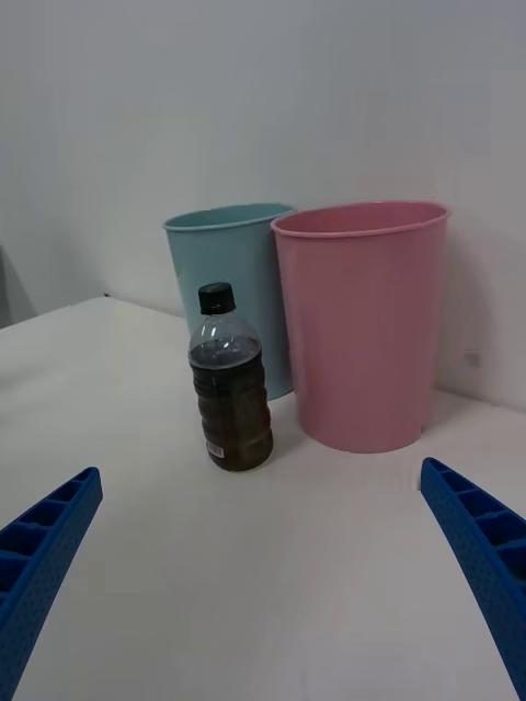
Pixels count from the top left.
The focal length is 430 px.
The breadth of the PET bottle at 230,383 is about 6.8 cm.
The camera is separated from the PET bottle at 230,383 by 38.7 cm.
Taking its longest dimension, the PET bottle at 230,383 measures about 18.5 cm.
